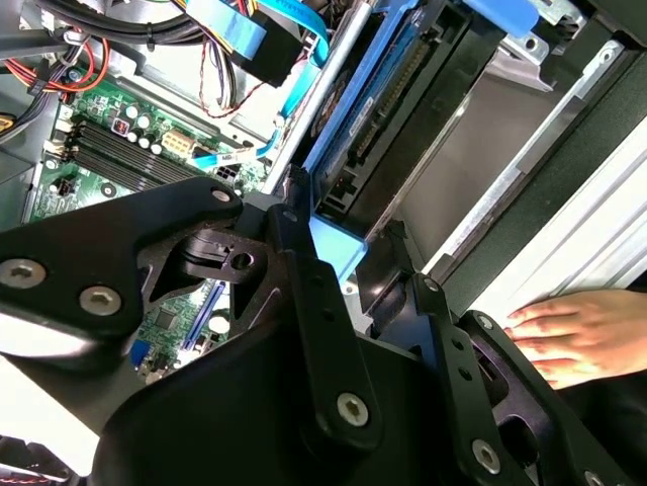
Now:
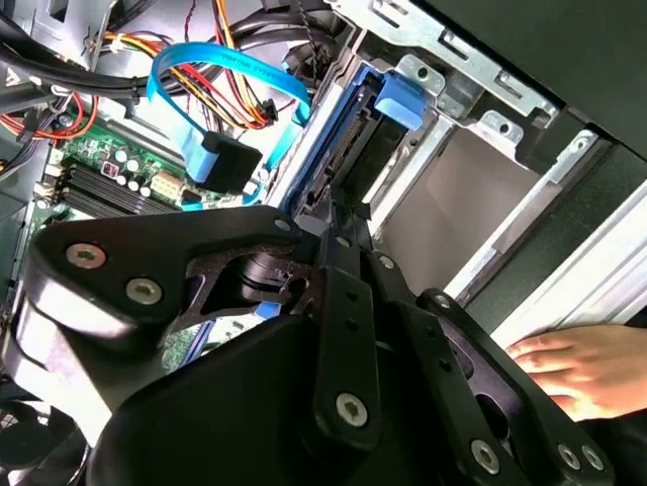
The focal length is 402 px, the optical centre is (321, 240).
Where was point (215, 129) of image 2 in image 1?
[228, 83]
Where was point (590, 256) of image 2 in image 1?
[595, 218]
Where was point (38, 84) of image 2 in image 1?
[51, 30]
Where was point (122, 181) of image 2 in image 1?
[133, 138]
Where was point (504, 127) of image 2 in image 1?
[531, 42]
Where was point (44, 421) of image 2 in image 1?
hidden
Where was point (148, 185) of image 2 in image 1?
[158, 143]
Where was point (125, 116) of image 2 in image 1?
[135, 73]
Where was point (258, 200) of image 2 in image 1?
[271, 152]
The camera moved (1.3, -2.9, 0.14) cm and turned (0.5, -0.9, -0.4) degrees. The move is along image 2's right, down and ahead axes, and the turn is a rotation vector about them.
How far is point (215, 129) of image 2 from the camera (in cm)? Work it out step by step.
Match in image 1: (228, 83)
Lens distortion: small
Corrected for the turn = (228, 83) rotated by (-0.5, 0.9, 0.4) degrees = (236, 87)
Shift in y = 87 - 129 = -42 px
Pixels from centre = 87 - 240 = -153 px
Depth = (focal length · move down - pixels from centre · move ahead) / shift = (402 · (-2.9) - (-153) · 0.14) / (-42) = (-1165.8 - (-21.42)) / (-42) = -1144.38 / (-42) = 27.2 cm
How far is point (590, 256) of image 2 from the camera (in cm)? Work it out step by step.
Match in image 1: (595, 218)
Lens distortion: small
Corrected for the turn = (595, 218) rotated by (-0.5, 0.9, 0.4) degrees = (604, 223)
Shift in y = 223 - 256 = -33 px
Pixels from centre = 223 - 240 = -17 px
Depth = (focal length · move down - pixels from centre · move ahead) / shift = (402 · (-2.9) - (-17) · 0.14) / (-33) = (-1165.8 - (-2.38)) / (-33) = -1163.42 / (-33) = 35.3 cm
